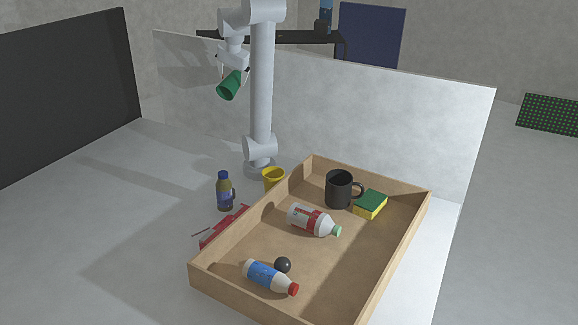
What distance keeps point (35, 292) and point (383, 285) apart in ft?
2.636

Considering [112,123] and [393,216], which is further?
[112,123]

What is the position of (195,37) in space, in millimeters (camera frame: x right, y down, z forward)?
(-369, -491, 1679)

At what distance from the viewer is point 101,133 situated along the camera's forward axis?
1.629 metres

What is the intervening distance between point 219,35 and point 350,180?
150.2cm

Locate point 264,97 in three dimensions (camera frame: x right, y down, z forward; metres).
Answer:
(-0.073, -0.192, 1.250)

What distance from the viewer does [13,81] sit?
127.7 centimetres

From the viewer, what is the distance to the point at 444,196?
4.958ft

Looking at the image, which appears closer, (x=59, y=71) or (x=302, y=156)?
(x=59, y=71)

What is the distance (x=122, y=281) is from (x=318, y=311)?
47.0cm

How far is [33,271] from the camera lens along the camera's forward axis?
3.411 feet

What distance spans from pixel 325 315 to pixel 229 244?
0.312 meters

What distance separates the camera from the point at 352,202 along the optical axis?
1308 mm

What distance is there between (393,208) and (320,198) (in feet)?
0.734

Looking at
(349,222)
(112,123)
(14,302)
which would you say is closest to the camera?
(14,302)

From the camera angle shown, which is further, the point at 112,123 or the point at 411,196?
the point at 112,123

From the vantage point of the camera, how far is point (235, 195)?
1.315m

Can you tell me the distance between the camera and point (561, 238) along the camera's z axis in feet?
7.804

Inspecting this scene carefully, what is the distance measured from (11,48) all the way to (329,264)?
3.618ft

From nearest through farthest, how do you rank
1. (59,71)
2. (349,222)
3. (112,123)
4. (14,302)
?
(14,302), (349,222), (59,71), (112,123)

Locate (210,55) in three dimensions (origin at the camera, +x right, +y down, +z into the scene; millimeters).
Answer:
(-310, -422, 1685)

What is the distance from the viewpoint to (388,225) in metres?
1.217

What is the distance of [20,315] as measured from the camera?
0.930 meters
